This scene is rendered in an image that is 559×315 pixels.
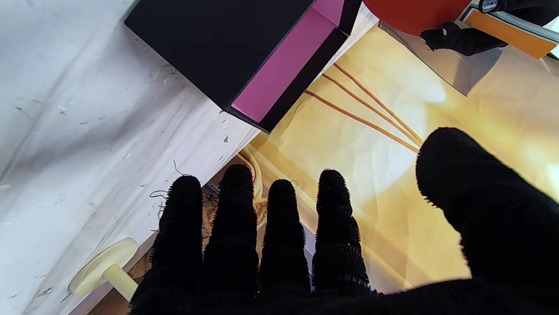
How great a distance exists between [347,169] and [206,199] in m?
0.353

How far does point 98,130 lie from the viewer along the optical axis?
164mm

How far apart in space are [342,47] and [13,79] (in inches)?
25.65

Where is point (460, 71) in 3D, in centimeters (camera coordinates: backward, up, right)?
(-81.4, 29.4, 62.9)

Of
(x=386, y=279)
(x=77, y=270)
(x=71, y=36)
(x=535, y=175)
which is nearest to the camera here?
(x=71, y=36)

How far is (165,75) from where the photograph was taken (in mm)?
179

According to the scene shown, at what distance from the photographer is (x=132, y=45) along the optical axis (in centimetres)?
14.1

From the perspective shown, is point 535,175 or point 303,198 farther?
point 535,175

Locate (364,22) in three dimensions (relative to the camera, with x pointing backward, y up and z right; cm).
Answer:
(-64.0, 36.4, 23.3)

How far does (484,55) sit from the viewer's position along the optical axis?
2.808ft

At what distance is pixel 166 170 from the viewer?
0.967 ft

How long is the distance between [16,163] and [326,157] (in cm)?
55.3

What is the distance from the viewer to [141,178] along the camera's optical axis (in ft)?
0.837

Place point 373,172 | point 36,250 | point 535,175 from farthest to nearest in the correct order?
point 535,175, point 373,172, point 36,250

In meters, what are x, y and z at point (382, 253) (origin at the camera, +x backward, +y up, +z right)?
(-0.544, -0.218, 0.239)

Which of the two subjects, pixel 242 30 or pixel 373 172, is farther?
pixel 373 172

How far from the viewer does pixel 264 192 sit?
0.559 meters

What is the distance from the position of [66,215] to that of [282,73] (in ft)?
0.731

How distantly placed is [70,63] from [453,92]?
961 millimetres

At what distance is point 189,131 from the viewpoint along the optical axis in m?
0.271

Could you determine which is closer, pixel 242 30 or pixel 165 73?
pixel 242 30

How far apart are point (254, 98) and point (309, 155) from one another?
40.9cm

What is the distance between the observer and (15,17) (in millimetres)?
91
